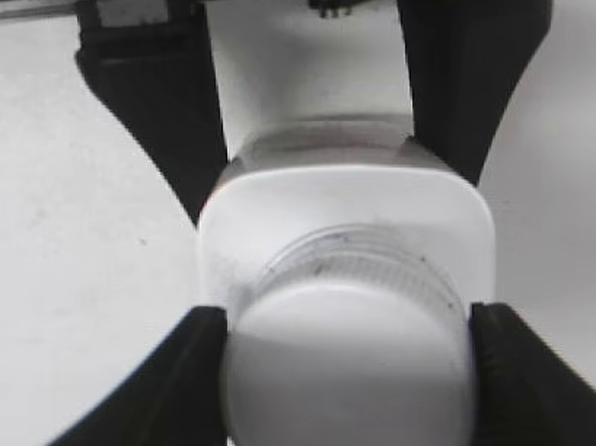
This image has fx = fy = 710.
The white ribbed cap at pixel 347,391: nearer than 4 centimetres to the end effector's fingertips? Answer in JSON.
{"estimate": true}
